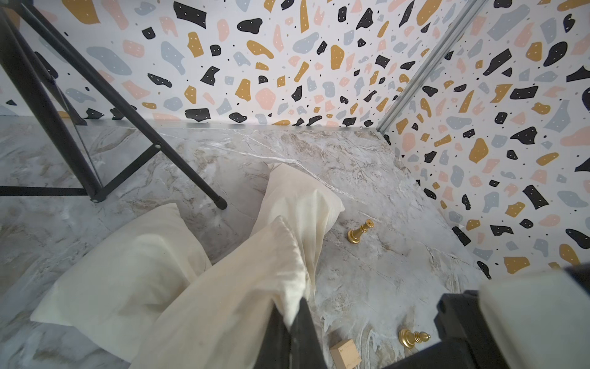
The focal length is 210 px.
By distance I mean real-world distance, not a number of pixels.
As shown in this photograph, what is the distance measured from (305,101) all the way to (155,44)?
373mm

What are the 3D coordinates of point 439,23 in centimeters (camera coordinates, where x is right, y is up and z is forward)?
(41.0, 43.7, 57.4)

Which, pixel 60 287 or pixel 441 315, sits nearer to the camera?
pixel 441 315

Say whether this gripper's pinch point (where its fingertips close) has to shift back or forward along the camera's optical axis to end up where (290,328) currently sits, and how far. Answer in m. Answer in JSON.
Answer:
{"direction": "back", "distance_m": 0.022}

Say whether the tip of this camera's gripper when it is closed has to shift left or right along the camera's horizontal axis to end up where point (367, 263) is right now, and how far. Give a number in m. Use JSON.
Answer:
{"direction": "right", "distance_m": 0.163}

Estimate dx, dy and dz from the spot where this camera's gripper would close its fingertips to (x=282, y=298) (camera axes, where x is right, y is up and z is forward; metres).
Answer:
(-0.004, 0.009, -0.010)

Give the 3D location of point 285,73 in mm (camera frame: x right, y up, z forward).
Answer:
(-15, 281, 527)

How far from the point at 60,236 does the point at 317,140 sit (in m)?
0.569

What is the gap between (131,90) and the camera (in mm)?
432

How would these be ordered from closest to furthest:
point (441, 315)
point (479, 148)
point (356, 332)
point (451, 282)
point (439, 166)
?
1. point (441, 315)
2. point (356, 332)
3. point (451, 282)
4. point (479, 148)
5. point (439, 166)

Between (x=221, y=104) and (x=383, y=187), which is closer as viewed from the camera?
(x=221, y=104)

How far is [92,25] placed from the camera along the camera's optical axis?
341mm

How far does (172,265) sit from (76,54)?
21.8 cm

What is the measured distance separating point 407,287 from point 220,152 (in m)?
0.499

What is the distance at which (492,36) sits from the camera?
542 millimetres

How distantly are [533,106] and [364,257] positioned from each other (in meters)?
0.533

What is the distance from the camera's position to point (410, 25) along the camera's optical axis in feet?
1.795

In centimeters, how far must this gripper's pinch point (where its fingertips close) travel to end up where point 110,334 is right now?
23.1

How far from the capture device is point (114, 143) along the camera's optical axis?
406mm

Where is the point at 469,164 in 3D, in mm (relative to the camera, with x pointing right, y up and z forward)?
(527, 76, 612)

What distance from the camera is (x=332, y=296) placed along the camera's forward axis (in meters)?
0.377

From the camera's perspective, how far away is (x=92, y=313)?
0.213 meters

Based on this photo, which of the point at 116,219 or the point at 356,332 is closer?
the point at 116,219

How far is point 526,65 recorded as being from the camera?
496 mm

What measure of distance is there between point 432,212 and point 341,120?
40.1 centimetres

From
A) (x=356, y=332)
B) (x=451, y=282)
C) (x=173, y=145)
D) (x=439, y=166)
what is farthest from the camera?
(x=439, y=166)

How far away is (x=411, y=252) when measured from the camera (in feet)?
1.645
